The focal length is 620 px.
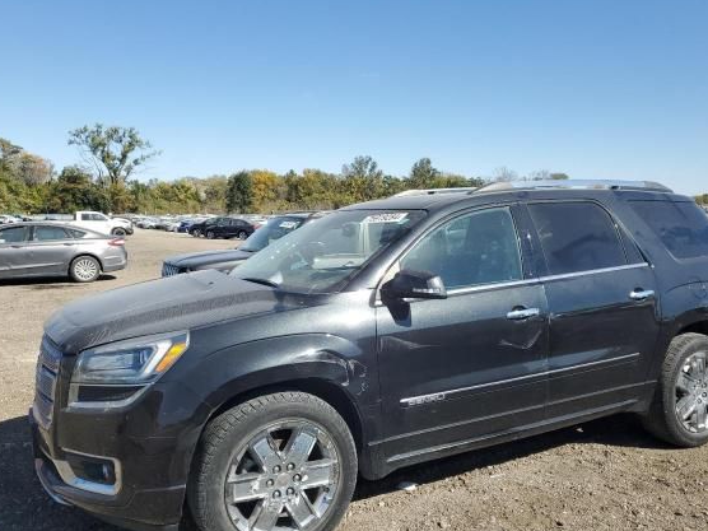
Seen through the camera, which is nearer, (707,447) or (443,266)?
(443,266)

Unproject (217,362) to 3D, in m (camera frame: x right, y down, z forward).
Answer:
(-0.63, 0.45, 2.87)

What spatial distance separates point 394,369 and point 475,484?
1149 mm

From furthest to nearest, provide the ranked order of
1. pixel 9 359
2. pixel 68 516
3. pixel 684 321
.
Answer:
1. pixel 9 359
2. pixel 684 321
3. pixel 68 516

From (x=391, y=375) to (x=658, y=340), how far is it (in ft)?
6.71

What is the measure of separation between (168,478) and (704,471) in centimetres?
334

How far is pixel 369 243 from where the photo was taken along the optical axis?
12.1ft

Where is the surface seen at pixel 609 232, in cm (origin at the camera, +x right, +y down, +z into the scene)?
(174, -23, 416)

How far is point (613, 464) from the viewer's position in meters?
4.07

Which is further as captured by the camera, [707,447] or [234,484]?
[707,447]

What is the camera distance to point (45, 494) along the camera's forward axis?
12.3 feet

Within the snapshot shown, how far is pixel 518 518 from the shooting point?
11.1ft

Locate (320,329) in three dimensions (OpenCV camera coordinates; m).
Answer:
(-0.17, 0.32, 3.09)

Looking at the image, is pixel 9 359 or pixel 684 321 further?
pixel 9 359

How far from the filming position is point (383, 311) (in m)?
3.26

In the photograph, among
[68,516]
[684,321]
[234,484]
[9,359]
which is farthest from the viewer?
[9,359]

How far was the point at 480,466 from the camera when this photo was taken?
4.08 m

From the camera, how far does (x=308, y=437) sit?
3028 millimetres

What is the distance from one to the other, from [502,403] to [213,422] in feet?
5.38

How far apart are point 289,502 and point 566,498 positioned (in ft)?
5.56

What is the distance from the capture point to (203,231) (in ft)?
154

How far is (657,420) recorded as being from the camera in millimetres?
4191

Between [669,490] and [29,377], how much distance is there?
5.76 metres
